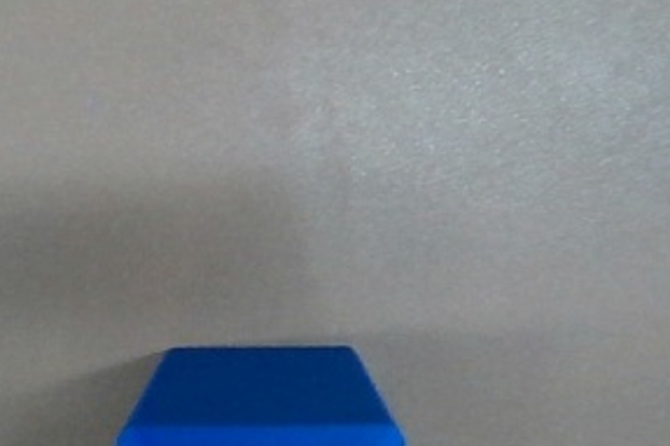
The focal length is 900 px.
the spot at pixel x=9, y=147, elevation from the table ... 0 inches.
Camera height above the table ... 8 inches.
